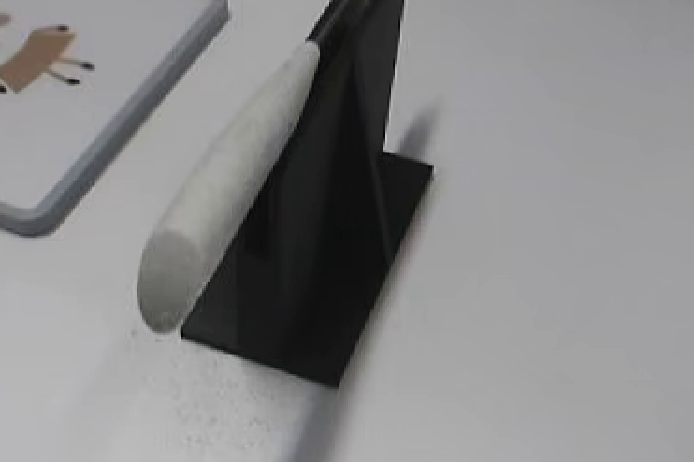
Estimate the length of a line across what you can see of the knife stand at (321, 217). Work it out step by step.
Real size: about 16.7 cm
Endpoints: (258, 364), (399, 38)
Size in pixels = sqrt((399 - 258)^2 + (364 - 38)^2) = 355 px
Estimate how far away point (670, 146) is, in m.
0.516
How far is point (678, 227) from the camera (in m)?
0.481
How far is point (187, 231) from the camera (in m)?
0.262
